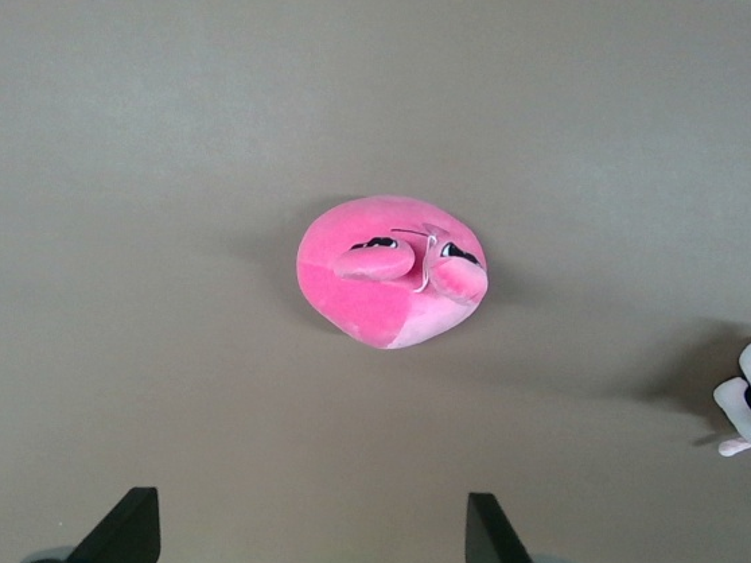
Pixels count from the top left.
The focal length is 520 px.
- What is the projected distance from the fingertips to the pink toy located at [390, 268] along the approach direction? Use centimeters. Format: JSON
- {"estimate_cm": 24.2}
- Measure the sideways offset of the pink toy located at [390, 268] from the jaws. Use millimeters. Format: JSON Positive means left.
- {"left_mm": -44}
